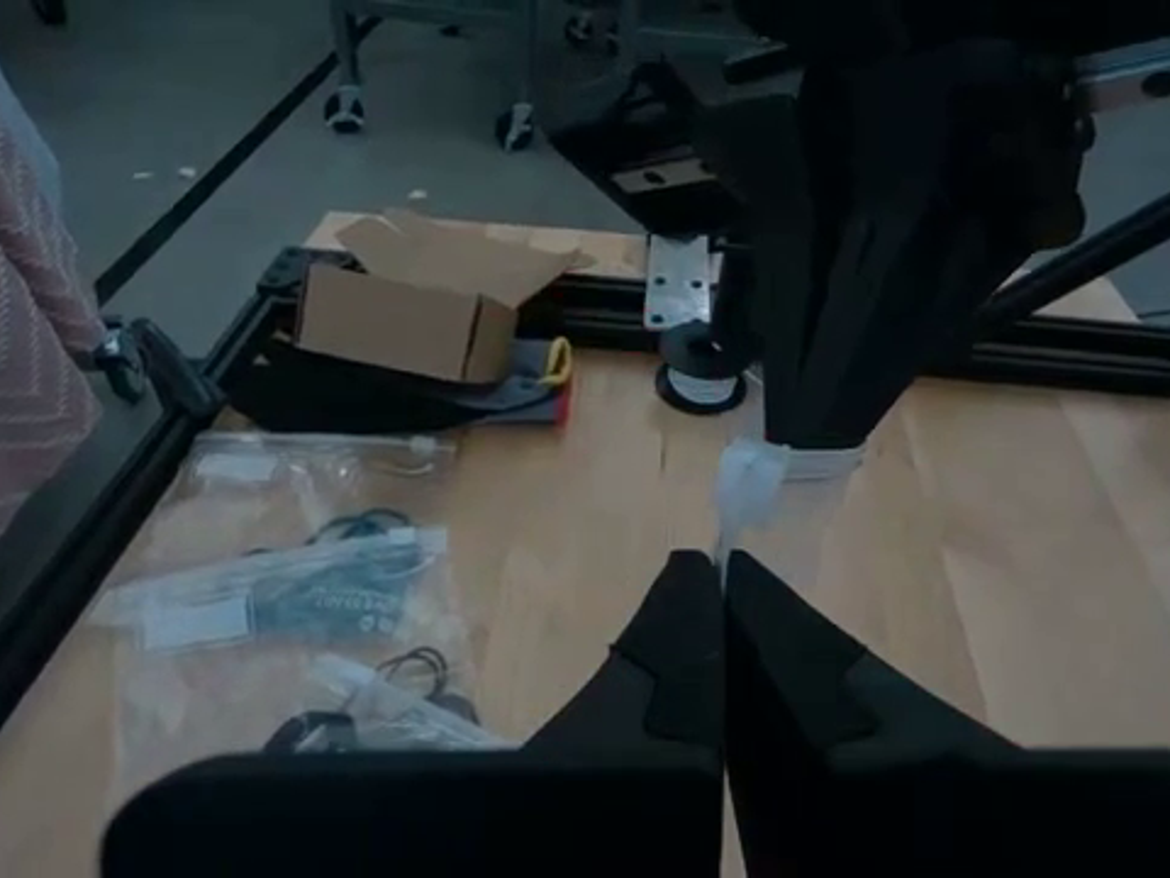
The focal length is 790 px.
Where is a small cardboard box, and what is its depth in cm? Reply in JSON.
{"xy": [415, 318], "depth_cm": 45.0}
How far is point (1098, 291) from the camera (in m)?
0.716
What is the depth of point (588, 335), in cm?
60.3
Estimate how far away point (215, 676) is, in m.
0.377
